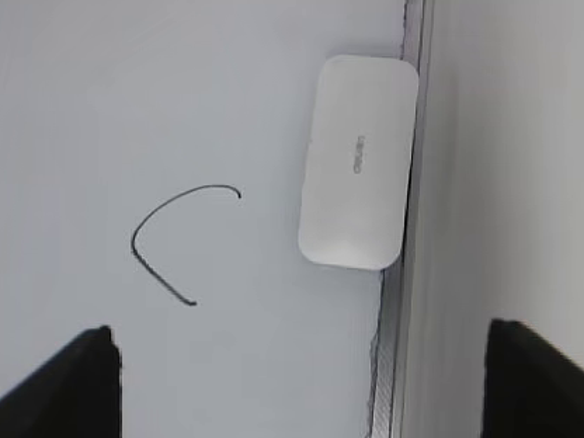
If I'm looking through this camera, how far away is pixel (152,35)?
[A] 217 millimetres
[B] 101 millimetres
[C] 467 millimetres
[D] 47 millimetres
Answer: [C] 467 millimetres
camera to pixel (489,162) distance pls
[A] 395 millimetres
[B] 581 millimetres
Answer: [A] 395 millimetres
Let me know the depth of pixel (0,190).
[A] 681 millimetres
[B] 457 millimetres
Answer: [B] 457 millimetres
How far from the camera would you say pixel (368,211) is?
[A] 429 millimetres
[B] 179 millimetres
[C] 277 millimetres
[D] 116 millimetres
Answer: [A] 429 millimetres
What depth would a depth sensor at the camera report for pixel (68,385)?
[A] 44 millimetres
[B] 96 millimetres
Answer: [B] 96 millimetres
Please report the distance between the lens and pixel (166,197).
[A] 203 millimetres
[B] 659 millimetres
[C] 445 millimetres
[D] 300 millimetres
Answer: [C] 445 millimetres
